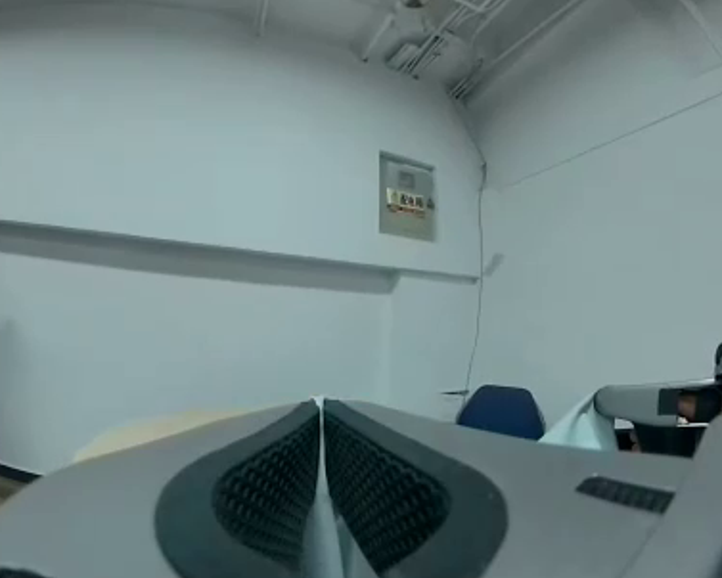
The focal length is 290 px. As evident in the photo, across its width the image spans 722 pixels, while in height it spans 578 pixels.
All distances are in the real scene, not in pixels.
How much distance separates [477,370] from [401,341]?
26.70 inches

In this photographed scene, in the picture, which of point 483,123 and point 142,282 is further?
point 483,123

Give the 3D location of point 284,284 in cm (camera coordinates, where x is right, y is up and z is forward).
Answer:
(-41.2, 2.3, 151.8)

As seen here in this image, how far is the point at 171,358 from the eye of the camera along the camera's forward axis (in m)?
1.227

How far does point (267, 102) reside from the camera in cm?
135.3

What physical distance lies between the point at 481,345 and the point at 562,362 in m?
0.569

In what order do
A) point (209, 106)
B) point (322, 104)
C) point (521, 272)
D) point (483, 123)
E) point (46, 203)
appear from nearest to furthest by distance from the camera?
point (46, 203) < point (209, 106) < point (322, 104) < point (521, 272) < point (483, 123)

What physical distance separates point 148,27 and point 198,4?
359 mm

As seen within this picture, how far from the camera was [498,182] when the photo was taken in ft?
6.366

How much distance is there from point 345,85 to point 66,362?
2.276 meters

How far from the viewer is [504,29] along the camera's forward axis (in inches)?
61.00

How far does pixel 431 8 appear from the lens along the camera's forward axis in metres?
1.366

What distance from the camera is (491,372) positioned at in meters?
1.914

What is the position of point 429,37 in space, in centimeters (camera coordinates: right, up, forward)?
(52.3, 163.8, 151.8)

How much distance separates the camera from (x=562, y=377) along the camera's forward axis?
151.5cm

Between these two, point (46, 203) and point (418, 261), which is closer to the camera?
point (46, 203)

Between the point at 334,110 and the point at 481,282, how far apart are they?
1.528 metres

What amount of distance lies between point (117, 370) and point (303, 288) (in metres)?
1.069

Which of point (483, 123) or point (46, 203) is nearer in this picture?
point (46, 203)

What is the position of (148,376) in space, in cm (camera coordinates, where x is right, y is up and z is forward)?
(-102.8, -45.8, 116.8)

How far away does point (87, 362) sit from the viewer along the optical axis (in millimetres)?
1023

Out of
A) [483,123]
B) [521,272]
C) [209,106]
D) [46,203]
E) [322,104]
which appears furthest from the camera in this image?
[483,123]

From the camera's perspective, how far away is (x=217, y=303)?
134.8 cm
